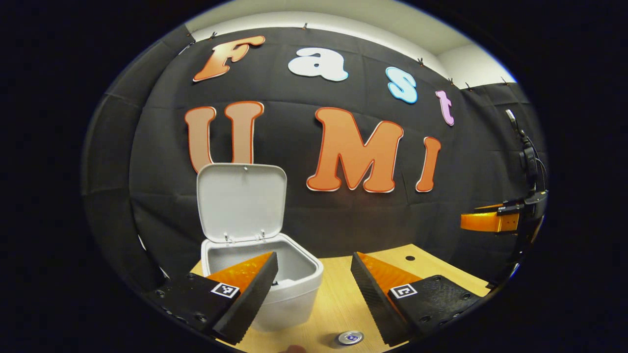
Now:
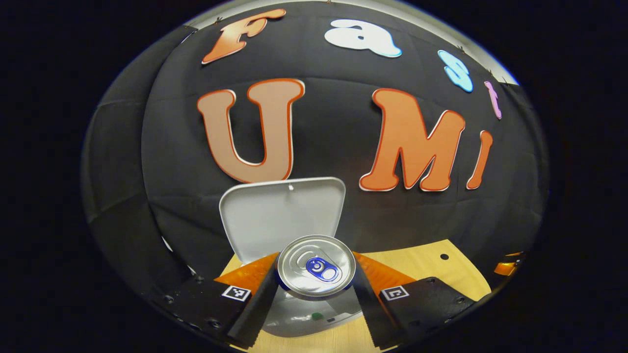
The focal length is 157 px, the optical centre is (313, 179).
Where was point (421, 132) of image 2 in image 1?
[358, 140]
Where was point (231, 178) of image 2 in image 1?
hidden
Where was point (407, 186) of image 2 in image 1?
[350, 187]
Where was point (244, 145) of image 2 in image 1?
[217, 152]
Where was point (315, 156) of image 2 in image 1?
[271, 161]
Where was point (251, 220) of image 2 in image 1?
[216, 193]
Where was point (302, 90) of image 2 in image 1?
[262, 110]
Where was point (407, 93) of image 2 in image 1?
[345, 110]
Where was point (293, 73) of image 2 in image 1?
[259, 96]
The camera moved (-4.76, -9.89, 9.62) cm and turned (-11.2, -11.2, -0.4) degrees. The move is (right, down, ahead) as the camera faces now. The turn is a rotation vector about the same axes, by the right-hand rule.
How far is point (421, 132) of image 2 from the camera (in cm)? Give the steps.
In image 1: (358, 140)
Lens distortion: too large to triangulate
Depth by eye ≈ 34.9 cm
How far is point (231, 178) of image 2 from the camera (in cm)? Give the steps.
In image 1: hidden, so can't triangulate
Depth by eye ≈ 45.9 cm
